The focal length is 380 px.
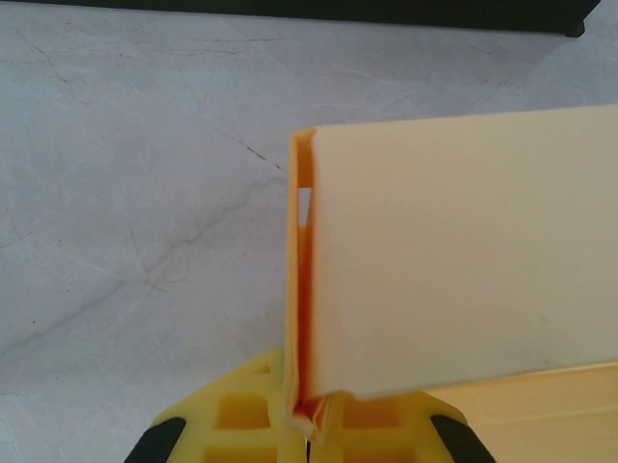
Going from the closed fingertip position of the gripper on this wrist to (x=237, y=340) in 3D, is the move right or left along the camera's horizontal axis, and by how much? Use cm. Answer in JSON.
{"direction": "left", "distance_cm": 2.6}

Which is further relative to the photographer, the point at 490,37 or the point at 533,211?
the point at 490,37

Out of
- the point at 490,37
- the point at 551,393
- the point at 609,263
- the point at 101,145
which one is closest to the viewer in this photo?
the point at 609,263

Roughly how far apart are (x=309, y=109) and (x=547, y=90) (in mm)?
117

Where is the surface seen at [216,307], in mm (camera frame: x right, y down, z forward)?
(-34, 29, 147)

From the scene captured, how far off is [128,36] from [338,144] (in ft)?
0.534

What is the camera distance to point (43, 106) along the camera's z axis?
16.2 cm

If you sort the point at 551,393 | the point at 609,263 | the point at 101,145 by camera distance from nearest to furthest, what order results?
the point at 609,263 → the point at 551,393 → the point at 101,145

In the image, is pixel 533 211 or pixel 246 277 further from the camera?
pixel 246 277

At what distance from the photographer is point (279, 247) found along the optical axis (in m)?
0.154

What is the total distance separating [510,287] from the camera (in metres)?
0.049

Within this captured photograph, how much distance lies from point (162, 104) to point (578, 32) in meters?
0.204

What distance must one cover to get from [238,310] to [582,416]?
0.125 m

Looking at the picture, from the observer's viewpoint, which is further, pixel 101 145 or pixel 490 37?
pixel 490 37

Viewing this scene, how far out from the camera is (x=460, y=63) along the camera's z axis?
7.13 inches

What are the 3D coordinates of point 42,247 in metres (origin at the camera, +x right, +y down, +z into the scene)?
(-0.103, 0.006, 0.148)

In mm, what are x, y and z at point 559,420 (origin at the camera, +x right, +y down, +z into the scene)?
(86, 63, 126)

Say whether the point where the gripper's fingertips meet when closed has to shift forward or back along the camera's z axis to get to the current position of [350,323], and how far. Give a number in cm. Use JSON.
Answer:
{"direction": "back", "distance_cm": 4.5}

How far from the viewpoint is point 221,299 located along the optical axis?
0.148 meters

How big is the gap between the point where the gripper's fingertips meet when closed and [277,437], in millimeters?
37

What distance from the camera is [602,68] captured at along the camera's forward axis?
0.610 feet

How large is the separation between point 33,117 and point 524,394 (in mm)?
221

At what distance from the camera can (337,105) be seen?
171 mm

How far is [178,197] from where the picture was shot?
156 mm

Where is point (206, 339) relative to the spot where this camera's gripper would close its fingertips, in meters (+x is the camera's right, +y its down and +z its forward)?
(-0.038, 0.005, 0.051)

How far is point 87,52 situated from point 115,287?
0.108 meters

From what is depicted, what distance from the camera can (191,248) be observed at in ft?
0.498
